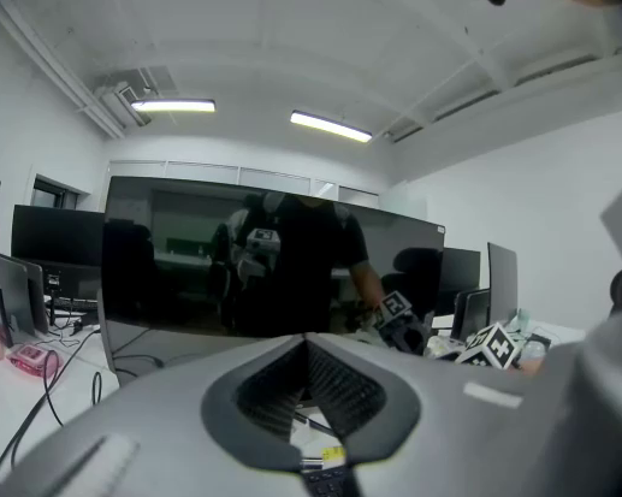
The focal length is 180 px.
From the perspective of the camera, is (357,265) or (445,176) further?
(445,176)

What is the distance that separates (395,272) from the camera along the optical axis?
311 millimetres

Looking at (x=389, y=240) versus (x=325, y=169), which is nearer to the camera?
(x=389, y=240)

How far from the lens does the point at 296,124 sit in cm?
276.6

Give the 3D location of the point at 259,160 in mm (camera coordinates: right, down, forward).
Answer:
(-799, -1386, 2603)

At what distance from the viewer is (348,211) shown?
0.28m

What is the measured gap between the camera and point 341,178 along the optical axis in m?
3.05

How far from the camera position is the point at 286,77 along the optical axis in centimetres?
203.5

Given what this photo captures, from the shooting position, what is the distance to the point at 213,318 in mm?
226

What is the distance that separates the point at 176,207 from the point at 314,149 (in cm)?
316.5

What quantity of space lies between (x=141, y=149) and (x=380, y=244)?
142.70 inches

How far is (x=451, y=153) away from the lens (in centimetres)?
218.2

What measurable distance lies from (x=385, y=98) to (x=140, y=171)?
3.90 meters

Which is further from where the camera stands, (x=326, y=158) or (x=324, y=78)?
(x=326, y=158)

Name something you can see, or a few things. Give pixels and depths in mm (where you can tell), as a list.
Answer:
- wide curved monitor (270, 261): 246 mm
- black keyboard (329, 490)

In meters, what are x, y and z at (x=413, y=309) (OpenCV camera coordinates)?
(0.208, 0.124, 0.335)

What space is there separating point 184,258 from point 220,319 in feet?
0.33

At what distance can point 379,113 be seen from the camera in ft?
8.70
